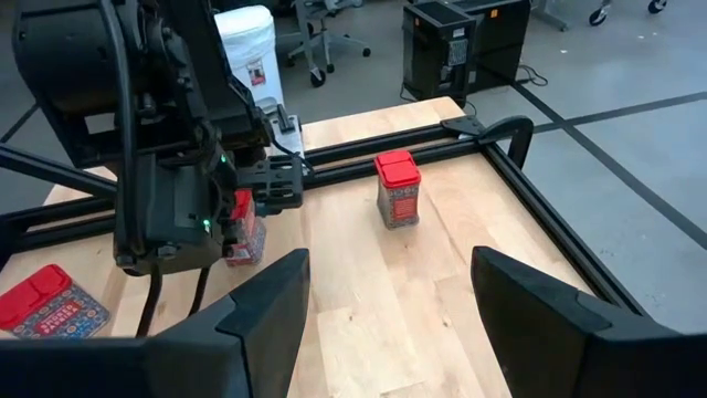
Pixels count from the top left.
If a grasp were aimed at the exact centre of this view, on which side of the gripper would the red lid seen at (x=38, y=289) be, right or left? left
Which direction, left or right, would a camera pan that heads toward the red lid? left
